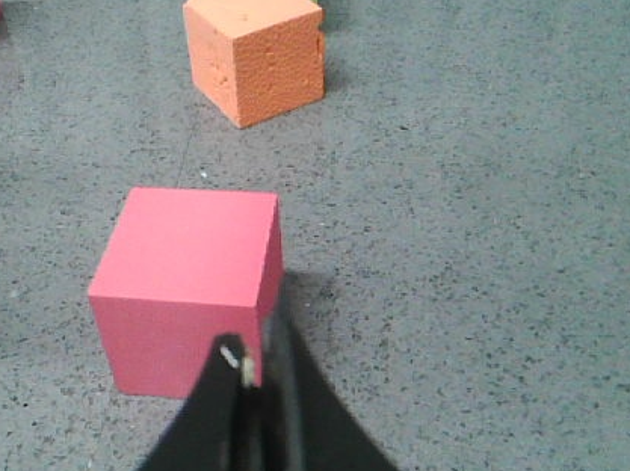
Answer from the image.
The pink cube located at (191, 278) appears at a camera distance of 0.27 m.
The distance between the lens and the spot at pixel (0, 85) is 0.48 m.
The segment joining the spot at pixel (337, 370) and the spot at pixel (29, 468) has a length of 0.12 m.
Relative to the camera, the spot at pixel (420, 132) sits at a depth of 0.43 m.
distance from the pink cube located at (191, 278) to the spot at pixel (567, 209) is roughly 0.20 m
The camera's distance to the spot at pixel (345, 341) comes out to 0.32 m.
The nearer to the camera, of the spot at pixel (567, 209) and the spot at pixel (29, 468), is the spot at pixel (29, 468).
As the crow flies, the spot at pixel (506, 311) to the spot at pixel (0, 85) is 0.35 m.
